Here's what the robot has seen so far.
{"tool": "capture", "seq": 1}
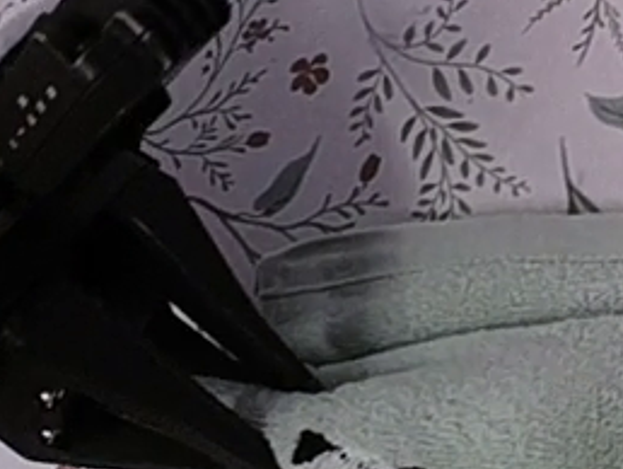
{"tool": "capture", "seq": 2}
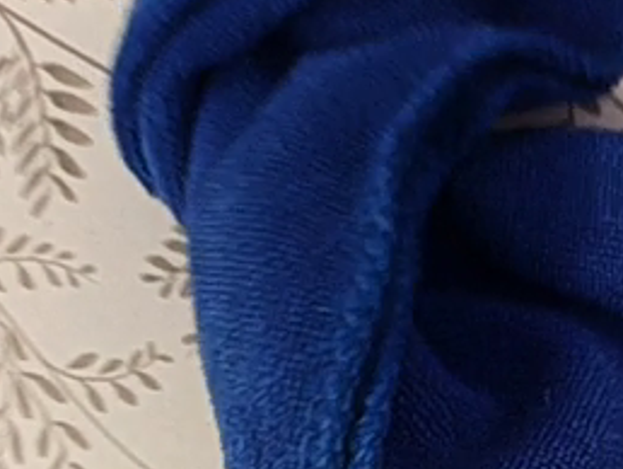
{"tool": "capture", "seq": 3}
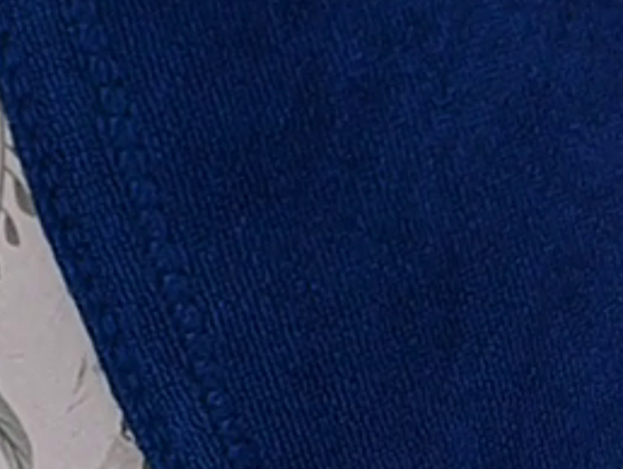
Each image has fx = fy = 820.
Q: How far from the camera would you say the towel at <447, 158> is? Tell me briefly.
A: Depth: 12.3 cm.
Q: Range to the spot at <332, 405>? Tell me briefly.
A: Close to 12.4 cm.
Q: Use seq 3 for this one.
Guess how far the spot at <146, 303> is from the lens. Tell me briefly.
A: Somewhere near 11.9 cm.
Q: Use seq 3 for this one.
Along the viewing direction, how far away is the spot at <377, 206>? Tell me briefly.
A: 12.2 cm.
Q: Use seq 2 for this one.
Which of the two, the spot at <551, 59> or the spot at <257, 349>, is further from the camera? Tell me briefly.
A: Looks like the spot at <551, 59>.
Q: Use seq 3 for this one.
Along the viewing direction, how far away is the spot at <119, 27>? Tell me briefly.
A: I'd say 11.3 cm.
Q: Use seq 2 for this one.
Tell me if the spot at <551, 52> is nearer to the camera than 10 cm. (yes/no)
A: No.
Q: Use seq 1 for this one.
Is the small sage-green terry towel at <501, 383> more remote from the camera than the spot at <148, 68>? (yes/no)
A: Yes.
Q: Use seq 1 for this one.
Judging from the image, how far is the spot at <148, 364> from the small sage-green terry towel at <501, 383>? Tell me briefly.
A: That's roughly 7.9 cm.
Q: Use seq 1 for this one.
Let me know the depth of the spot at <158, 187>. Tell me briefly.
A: 20.8 cm from the camera.
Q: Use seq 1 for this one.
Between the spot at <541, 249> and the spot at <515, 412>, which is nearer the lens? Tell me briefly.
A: The spot at <515, 412> is closer to the camera.
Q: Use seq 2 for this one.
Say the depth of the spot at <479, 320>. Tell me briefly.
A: The depth is 13.4 cm.
